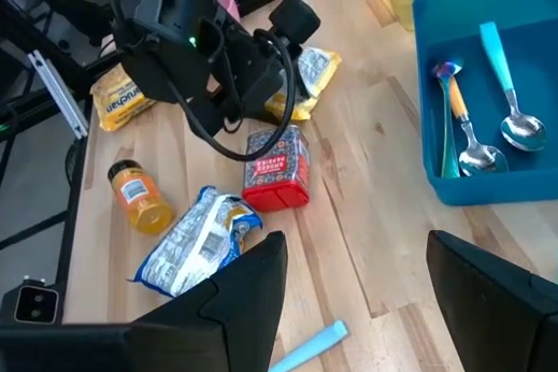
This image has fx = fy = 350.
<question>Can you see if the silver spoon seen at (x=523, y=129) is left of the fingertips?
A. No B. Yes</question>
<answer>A</answer>
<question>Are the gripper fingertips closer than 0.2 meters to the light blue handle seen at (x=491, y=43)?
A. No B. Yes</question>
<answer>A</answer>
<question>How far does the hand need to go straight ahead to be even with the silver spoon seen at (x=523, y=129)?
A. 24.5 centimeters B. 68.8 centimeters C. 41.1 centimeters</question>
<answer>A</answer>
